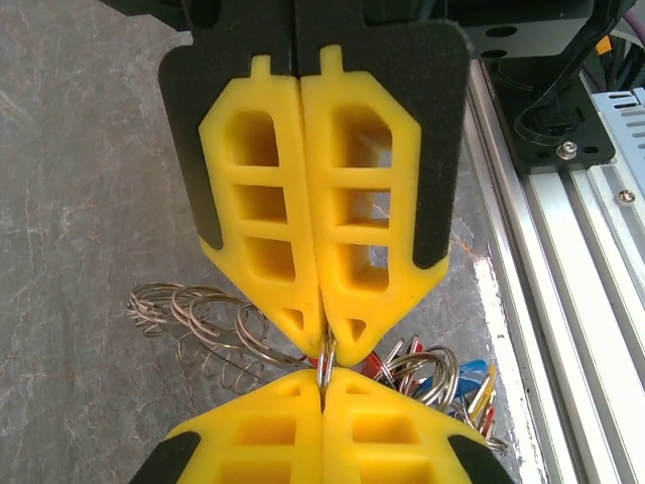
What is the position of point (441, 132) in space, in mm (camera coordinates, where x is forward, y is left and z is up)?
(60, -19, 17)

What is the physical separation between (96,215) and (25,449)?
0.564ft

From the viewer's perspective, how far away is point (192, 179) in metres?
0.08

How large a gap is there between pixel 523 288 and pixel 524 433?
89 mm

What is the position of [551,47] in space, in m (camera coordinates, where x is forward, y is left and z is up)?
(0.098, -0.059, 0.049)

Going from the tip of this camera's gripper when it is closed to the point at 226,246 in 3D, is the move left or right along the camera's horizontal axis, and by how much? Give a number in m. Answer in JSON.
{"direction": "left", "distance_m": 0.020}

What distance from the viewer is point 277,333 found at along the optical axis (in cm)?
26.5

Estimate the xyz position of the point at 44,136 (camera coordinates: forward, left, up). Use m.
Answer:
(0.377, 0.262, 0.102)

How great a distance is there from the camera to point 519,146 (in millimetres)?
299

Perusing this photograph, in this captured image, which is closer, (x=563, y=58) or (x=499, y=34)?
(x=499, y=34)

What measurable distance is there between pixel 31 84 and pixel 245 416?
49.2 centimetres

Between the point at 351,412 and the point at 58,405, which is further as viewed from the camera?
the point at 58,405

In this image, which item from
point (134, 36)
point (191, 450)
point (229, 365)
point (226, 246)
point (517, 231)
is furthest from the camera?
point (134, 36)

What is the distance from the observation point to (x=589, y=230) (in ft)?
0.89

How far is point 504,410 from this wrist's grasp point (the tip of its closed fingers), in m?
0.18

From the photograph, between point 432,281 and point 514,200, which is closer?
point 432,281

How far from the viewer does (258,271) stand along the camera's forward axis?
84mm

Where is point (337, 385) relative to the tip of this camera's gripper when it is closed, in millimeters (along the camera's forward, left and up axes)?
(-12, -3, 5)

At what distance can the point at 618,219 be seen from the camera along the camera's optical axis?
0.892 ft

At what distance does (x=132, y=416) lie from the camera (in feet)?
0.82

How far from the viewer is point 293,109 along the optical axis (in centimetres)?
6.5

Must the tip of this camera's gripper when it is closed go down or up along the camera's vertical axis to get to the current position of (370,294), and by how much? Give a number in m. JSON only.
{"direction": "up", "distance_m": 0.025}

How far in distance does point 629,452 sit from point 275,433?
23.9 cm

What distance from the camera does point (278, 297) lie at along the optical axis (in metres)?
0.08

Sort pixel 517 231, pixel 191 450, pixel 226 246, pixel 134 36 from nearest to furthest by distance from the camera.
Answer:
pixel 191 450 < pixel 226 246 < pixel 517 231 < pixel 134 36

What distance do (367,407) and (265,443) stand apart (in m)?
0.02

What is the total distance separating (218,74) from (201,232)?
32 millimetres
